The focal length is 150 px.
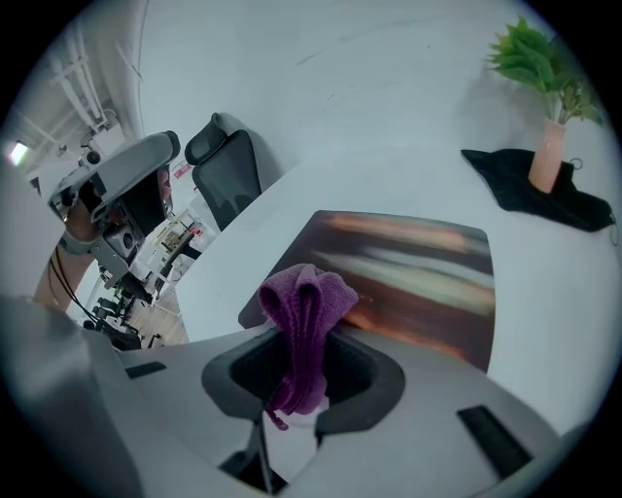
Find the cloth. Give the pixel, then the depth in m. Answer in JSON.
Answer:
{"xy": [303, 309], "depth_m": 0.089}

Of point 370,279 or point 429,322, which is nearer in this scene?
point 429,322

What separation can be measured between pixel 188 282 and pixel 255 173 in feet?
1.753

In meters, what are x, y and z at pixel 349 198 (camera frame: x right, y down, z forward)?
(0.069, -0.087, 0.239)

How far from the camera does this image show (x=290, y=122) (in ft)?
1.346

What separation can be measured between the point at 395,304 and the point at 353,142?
46.2cm

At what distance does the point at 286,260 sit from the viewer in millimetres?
196

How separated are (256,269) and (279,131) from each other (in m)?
0.538

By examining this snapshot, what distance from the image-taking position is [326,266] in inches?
6.45

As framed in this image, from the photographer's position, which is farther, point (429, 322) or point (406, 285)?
point (406, 285)

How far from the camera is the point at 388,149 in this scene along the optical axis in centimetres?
32.7

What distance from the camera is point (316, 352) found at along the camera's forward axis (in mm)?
86

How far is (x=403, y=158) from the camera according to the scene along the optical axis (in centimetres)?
27.2

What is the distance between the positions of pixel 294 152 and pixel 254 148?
0.234 m

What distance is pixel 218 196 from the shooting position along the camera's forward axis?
0.746m

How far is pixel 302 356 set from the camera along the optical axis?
8.5 centimetres

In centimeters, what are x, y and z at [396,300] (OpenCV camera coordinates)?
(7.4, 4.3, 11.2)

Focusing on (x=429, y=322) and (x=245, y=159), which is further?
(x=245, y=159)
